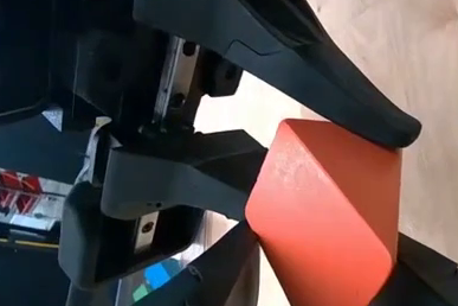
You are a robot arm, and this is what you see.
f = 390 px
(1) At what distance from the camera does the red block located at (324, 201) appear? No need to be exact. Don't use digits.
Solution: Eight centimetres
